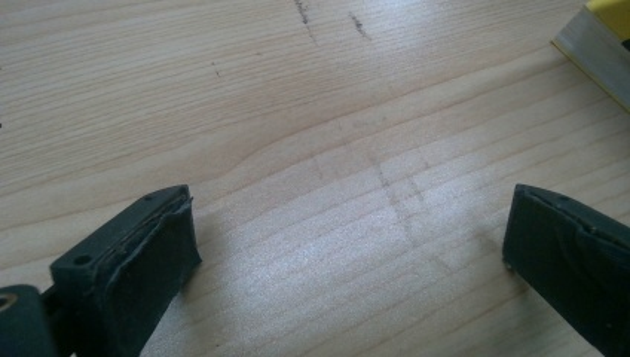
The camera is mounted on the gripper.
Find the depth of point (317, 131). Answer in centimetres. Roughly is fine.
About 12 centimeters
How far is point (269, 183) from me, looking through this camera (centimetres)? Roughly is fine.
About 11 centimeters
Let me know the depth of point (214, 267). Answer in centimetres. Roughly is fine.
About 10 centimeters
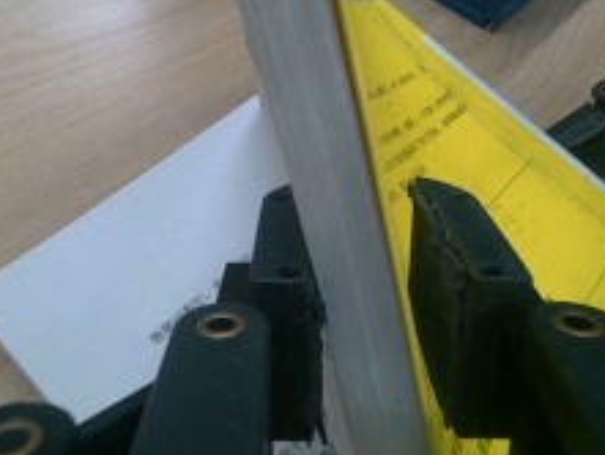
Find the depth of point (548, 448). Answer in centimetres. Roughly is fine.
About 7 centimeters
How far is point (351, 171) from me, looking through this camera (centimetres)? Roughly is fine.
About 8 centimeters
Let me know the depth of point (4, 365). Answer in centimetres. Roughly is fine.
About 15 centimeters
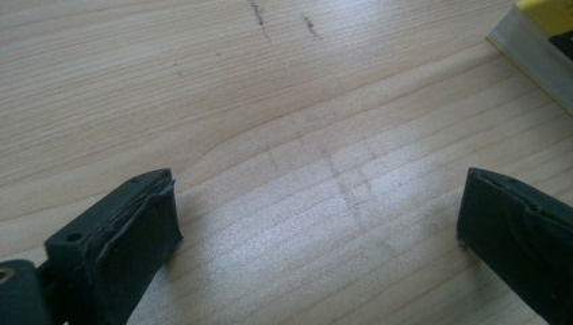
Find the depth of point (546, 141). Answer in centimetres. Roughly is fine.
About 11 centimeters
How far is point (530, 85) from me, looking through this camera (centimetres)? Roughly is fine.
About 12 centimeters
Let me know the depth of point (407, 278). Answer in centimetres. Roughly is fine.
About 9 centimeters
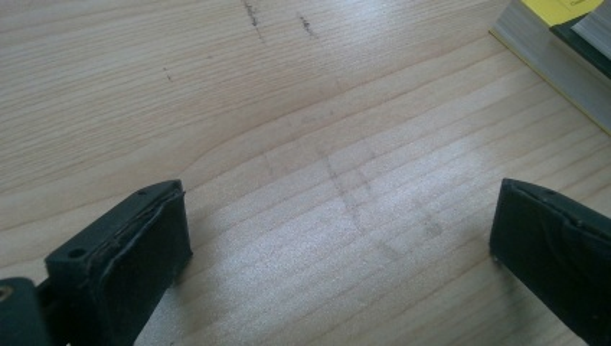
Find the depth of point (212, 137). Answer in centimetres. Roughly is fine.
About 11 centimeters
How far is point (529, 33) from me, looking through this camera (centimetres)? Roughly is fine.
About 12 centimeters
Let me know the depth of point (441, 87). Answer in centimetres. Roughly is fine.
About 12 centimeters
